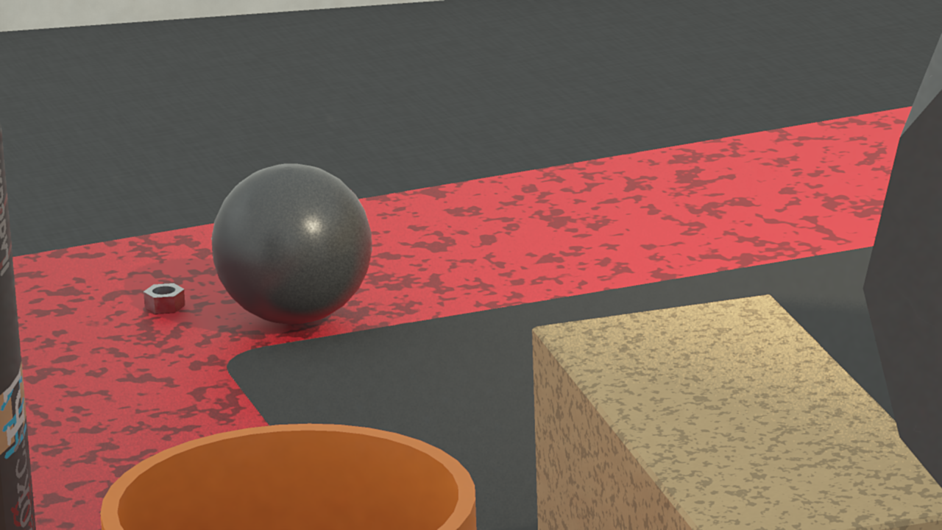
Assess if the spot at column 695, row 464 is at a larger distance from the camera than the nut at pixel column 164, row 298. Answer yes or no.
No.
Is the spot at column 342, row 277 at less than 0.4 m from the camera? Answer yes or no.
No.
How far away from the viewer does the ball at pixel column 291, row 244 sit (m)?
Measured from the camera, the ball at pixel column 291, row 244 is 0.933 m away.
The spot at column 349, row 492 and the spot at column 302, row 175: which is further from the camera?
Comparing the spot at column 302, row 175 and the spot at column 349, row 492, the more distant object is the spot at column 302, row 175.
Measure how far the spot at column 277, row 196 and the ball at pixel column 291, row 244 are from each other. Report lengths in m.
The real-world distance between the spot at column 277, row 196 and the ball at pixel column 291, row 244 is approximately 0.014 m.
